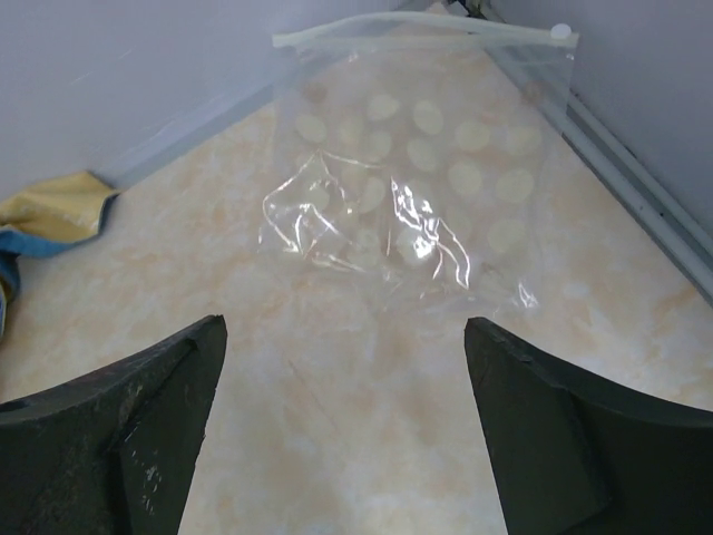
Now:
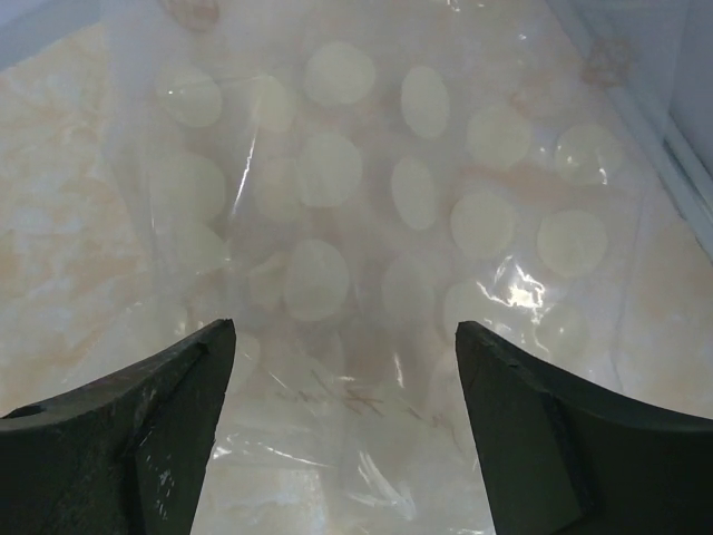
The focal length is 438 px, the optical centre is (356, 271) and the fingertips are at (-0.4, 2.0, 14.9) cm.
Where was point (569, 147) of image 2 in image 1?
[513, 137]
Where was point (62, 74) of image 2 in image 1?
[252, 128]
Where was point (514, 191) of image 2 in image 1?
[481, 161]
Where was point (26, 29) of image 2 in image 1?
[237, 111]
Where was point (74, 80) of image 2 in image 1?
[256, 130]
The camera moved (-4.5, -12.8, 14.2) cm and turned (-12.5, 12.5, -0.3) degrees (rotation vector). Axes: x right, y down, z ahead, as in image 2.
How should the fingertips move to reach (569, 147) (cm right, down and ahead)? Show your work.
Match in image 1: (513, 137)
Lens distortion: small
Corrected for the turn = (513, 137) rotated by (12.5, -12.5, 0.3) degrees = (422, 35)
Shift in x = 422 - 569 = -147 px
Pixels from centre = 422 - 356 = 66 px
Depth = (focal length × move right - pixels from centre × move ahead) / shift = (438 × (-4.5) - 66 × 14.2) / (-147) = (-1971 - 937.2) / (-147) = -2908.2 / (-147) = 19.8 cm
Right of the camera = (x - centre x) × depth / focal length = (569 - 356) × 19.8 / 438 = 9.6 cm
Down from the camera = (y - centre y) × depth / focal length = (147 - 271) × 19.8 / 438 = -5.6 cm
From the fingertips = (right, down, depth) - fingertips = (9.6, -5.6, 19.8) - (-0.4, 2.0, 14.9) = (10.0, -7.6, 4.9) cm
If I closed now, would that point be between the fingertips? no
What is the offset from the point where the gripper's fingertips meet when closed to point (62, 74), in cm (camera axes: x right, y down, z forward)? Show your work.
Match in image 1: (252, 128)
Lens distortion: small
Corrected for the turn = (252, 128) rotated by (12.5, -12.5, 0.3) degrees = (126, -8)
Shift in y = -8 - 74 = -82 px
Pixels from centre = -8 - 271 = -279 px
Depth = (focal length × move down - pixels from centre × move ahead) / shift = (438 × (-12.8) - (-279) × 14.2) / (-82) = (-5606.4 - (-3961.8)) / (-82) = -1644.6 / (-82) = 20.1 cm
Right of the camera ≈ -13.7 cm
Down from the camera ≈ -9.2 cm
From the fingertips = (right, down, depth) - fingertips = (-13.7, -9.2, 20.1) - (-0.4, 2.0, 14.9) = (-13.3, -11.2, 5.2) cm
If I closed now, would that point be between the fingertips? no
